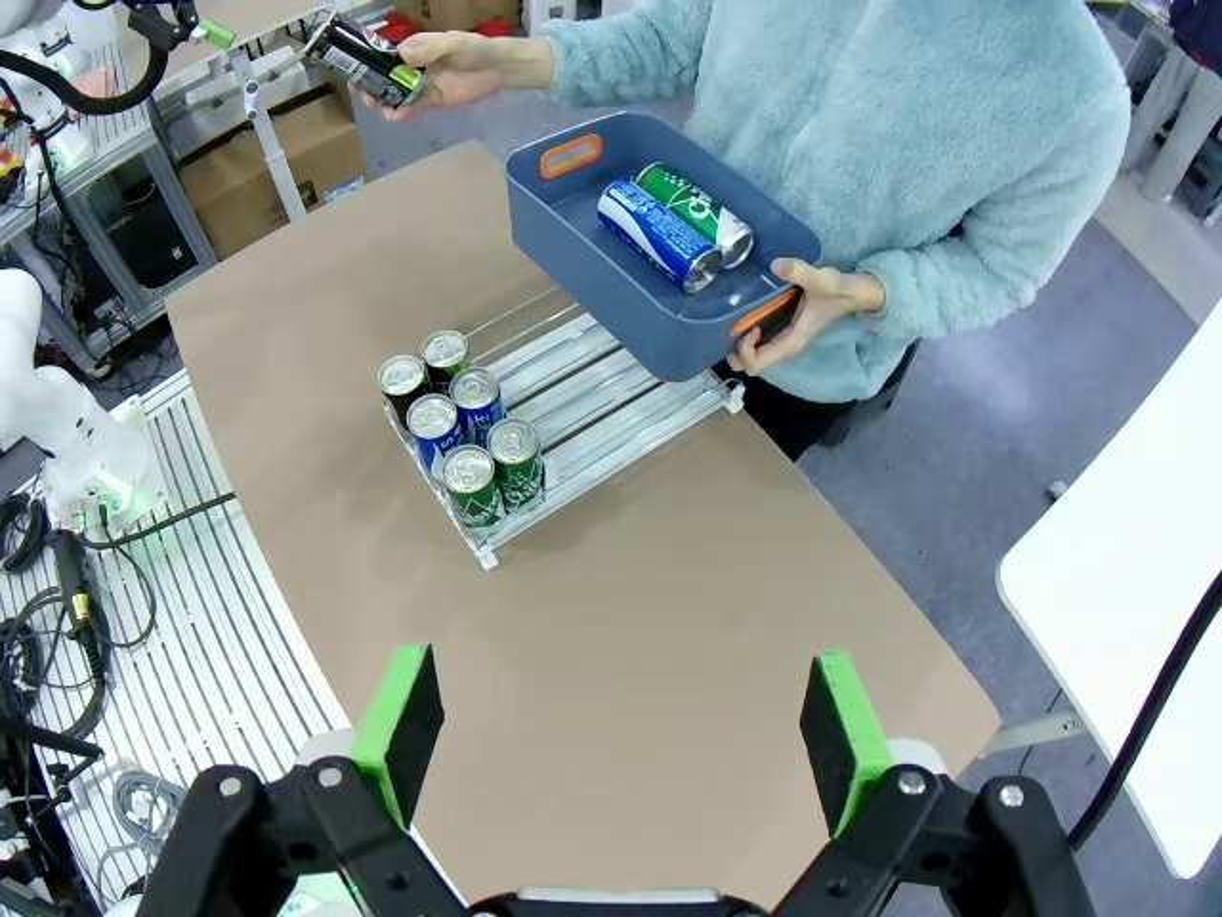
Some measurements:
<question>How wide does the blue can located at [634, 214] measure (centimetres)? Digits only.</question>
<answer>5.0</answer>
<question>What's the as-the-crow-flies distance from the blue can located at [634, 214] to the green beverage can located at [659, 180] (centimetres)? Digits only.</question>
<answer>6.2</answer>
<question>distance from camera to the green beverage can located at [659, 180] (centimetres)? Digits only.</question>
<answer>65.2</answer>
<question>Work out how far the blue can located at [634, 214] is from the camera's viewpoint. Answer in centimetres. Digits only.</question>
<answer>62.7</answer>
